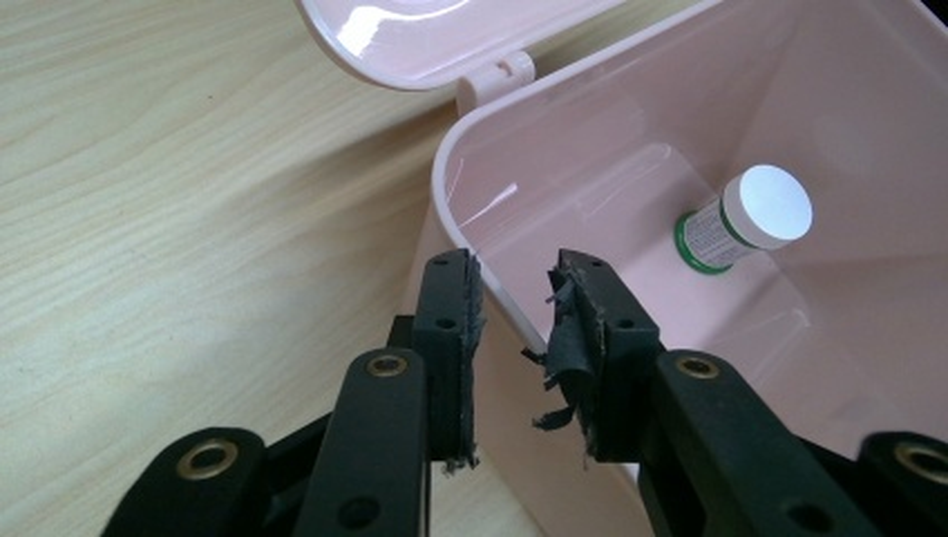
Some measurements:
A string stretched from the small bottle at column 759, row 218 to the lid at column 410, row 43 would measure 176 mm.
The small bottle has a width of 32 mm.
